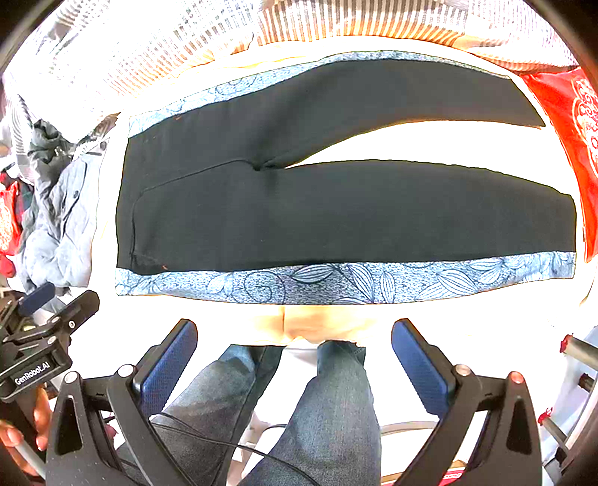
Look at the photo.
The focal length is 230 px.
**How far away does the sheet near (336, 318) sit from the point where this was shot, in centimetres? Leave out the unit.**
26.4

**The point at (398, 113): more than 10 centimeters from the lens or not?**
yes

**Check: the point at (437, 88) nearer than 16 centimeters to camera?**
no

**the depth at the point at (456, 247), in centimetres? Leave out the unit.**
22.5

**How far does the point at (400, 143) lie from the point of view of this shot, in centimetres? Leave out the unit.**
24.8

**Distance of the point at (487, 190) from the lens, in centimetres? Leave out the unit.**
21.7

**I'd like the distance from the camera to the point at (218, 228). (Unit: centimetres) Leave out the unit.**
27.0

